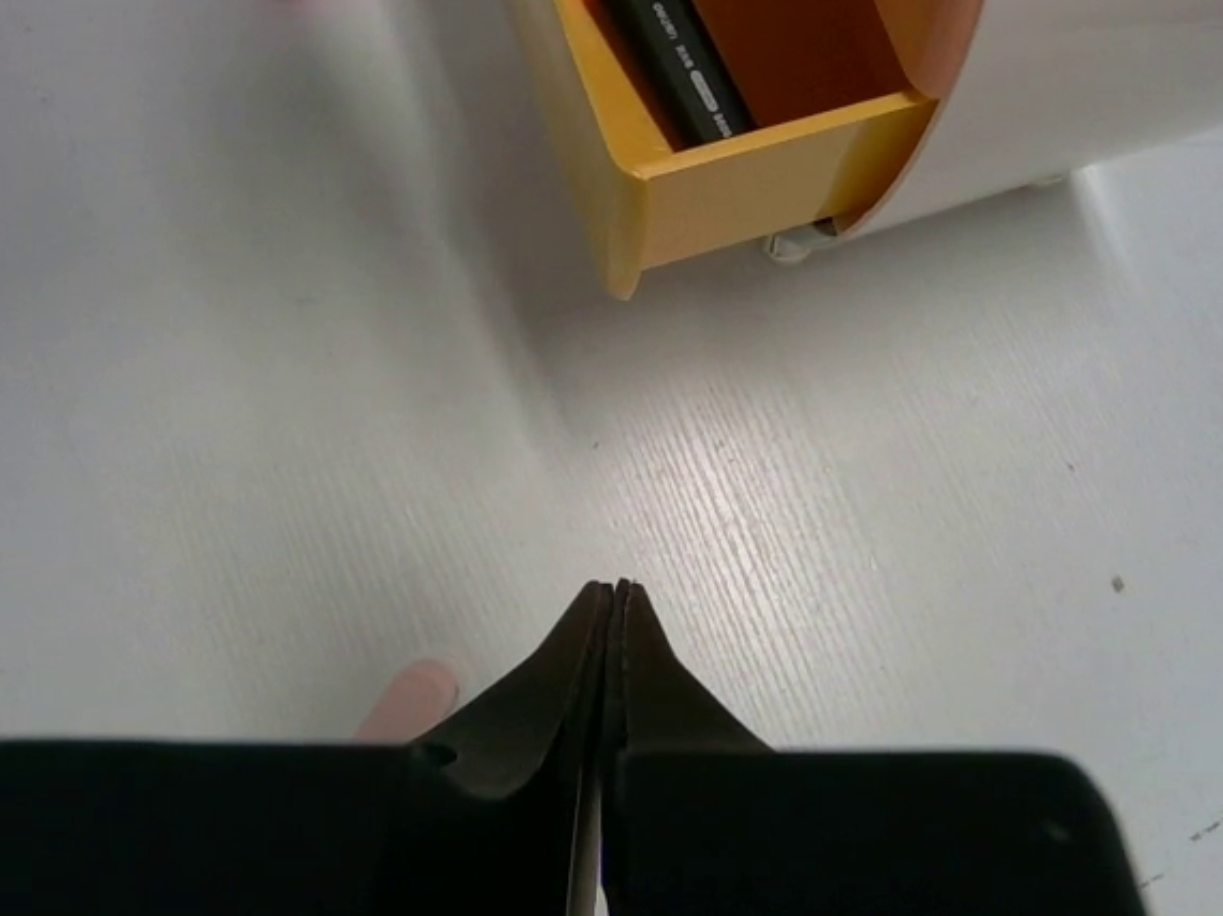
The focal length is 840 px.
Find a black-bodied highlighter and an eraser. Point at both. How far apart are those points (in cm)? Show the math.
Black-bodied highlighter: at (681, 69), depth ≈ 26.0 cm
Eraser: at (408, 691), depth ≈ 30.4 cm
Difference in the image plane ≈ 22.5 cm
Depth difference = 30.4 − 26.0 = 4.4 cm
Distance = √(difference in the image plane² + depth difference²) = √(22.5² + 4.4²) = 22.9 cm
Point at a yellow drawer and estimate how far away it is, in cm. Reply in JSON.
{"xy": [758, 181], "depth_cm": 21.6}
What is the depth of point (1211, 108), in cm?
26.2
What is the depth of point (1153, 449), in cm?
37.7
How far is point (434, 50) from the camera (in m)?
0.374
